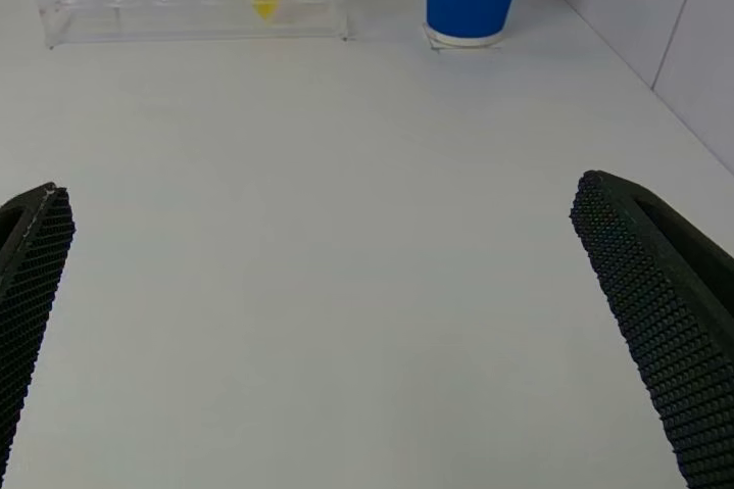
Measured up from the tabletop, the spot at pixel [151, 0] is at 0.026 m.
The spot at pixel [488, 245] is 0.000 m above the tabletop.
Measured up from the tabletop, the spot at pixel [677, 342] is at 0.142 m.
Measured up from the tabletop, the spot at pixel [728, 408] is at 0.144 m.
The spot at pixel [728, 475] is 0.138 m above the tabletop.
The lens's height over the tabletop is 0.214 m.
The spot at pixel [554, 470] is 0.000 m above the tabletop.
